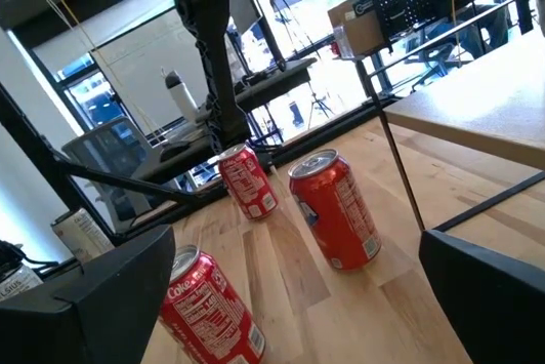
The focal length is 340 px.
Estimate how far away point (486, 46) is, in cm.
282.7
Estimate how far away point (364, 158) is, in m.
0.60
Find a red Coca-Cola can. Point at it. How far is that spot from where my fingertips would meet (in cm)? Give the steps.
Where the fingertips would meet: at (306, 242), depth ~ 10.9 cm
Red Coca-Cola can: at (325, 191), depth ~ 32.0 cm
Forward = object depth - fingertip depth = 32.0 - 10.9 = 21.1 cm
Right of the fingertips ~ 3.8 cm
Down from the fingertips ~ -1.3 cm
Straight-line distance = sqrt(forward**2 + right**2 + down**2) = sqrt(21.1**2 + 3.8**2 + (-1.3)**2) = 21.5 cm
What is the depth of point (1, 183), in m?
2.79
